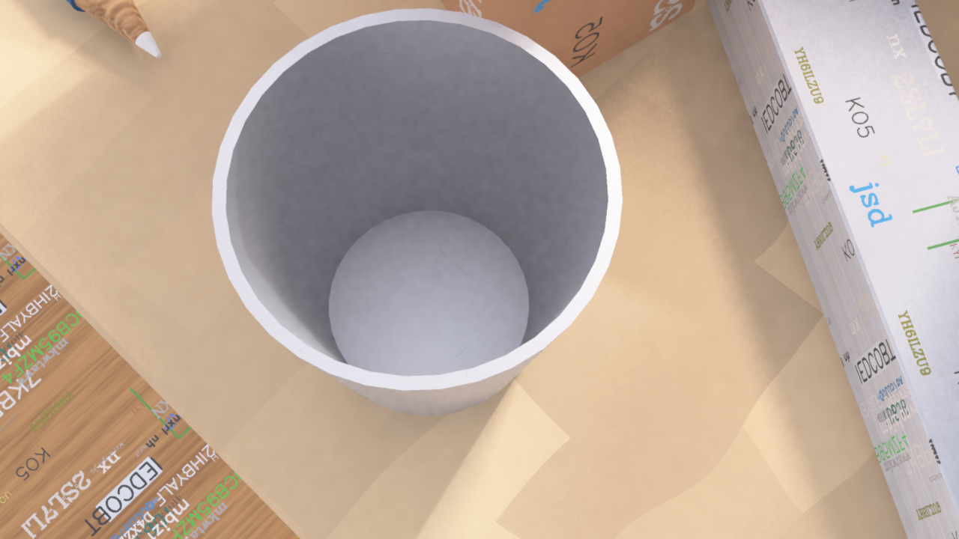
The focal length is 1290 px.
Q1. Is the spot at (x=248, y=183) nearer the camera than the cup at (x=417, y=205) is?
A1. Yes.

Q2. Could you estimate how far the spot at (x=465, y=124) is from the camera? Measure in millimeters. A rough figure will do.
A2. 328

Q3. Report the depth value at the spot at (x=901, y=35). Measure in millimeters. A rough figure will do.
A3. 349

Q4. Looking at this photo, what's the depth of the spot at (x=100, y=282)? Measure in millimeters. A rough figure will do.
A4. 368

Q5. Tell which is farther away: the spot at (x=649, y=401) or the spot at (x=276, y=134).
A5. spot at (x=649, y=401)

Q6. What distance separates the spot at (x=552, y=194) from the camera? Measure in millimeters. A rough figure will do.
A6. 322

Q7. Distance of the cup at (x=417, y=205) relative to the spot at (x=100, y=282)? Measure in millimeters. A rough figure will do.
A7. 93

